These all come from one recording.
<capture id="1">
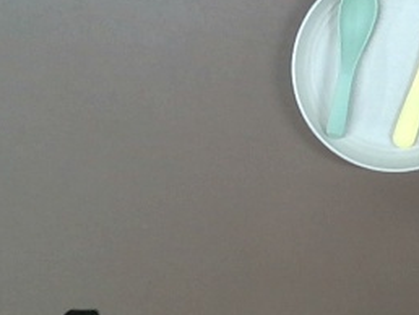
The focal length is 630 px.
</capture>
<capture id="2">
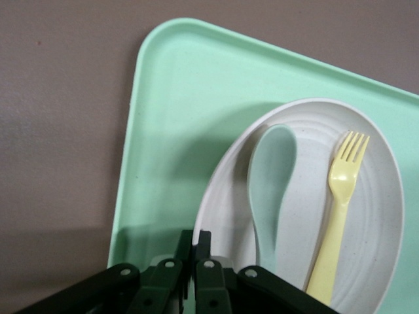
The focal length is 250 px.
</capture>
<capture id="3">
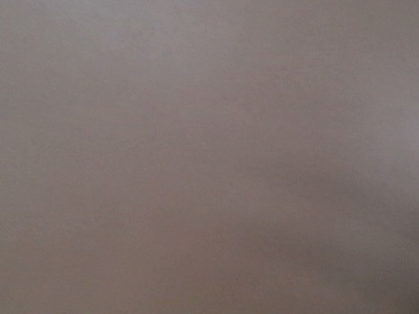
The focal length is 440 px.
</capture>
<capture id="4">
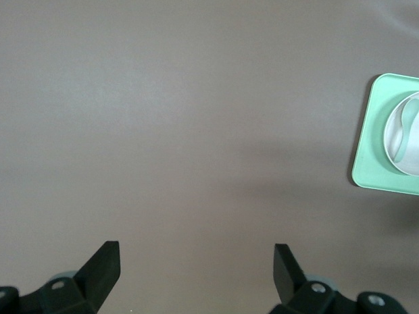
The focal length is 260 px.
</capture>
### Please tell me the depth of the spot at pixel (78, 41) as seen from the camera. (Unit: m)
0.570 m

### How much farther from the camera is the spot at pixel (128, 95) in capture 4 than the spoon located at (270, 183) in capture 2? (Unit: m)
0.431 m

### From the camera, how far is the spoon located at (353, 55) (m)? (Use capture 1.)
0.591 m

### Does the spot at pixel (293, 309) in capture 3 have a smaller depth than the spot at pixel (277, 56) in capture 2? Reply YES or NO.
NO

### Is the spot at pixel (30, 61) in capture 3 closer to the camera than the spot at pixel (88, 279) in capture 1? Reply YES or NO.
YES

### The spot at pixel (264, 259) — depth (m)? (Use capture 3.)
0.626 m

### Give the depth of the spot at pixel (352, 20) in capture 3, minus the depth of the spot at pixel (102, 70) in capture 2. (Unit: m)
0.416 m

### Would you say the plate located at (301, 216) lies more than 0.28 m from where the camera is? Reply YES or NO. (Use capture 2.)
NO

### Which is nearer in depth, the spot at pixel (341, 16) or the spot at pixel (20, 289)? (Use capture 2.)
the spot at pixel (20, 289)

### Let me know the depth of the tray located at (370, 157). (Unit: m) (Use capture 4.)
0.610 m

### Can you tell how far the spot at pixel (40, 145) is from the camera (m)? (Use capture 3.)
0.615 m

